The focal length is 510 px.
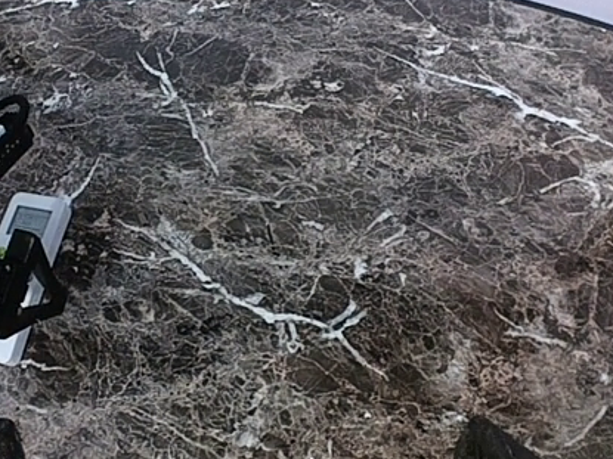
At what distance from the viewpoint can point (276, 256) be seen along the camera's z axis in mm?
357

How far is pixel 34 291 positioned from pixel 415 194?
0.926 feet

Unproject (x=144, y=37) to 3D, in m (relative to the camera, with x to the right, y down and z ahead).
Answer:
(-0.159, -0.191, 0.459)

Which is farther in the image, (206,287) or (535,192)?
(535,192)

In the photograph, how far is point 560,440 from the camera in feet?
0.967

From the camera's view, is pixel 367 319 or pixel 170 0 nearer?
pixel 367 319

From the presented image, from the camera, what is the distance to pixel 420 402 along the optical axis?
0.312m

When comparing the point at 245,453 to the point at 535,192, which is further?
the point at 535,192

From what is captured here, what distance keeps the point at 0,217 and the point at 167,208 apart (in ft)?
0.505

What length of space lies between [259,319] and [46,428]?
0.172m

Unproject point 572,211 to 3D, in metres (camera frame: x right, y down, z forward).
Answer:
(0.211, -0.011, 0.365)

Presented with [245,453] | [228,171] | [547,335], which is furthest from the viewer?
[228,171]

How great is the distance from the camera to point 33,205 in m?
0.368

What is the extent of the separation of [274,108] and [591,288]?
0.955 feet

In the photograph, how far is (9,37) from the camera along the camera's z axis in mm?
477

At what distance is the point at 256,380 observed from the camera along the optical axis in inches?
12.63

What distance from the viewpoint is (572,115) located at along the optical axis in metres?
0.404

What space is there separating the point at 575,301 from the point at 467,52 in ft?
0.792

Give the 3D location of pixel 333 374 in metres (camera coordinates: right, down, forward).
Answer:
(0.019, 0.094, 0.322)

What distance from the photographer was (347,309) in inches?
13.38

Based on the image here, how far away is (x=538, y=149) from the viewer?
39.0 cm

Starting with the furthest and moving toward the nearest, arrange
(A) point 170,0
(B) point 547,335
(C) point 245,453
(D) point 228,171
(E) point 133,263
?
(A) point 170,0 > (D) point 228,171 > (E) point 133,263 > (B) point 547,335 > (C) point 245,453

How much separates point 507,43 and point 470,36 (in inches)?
1.48
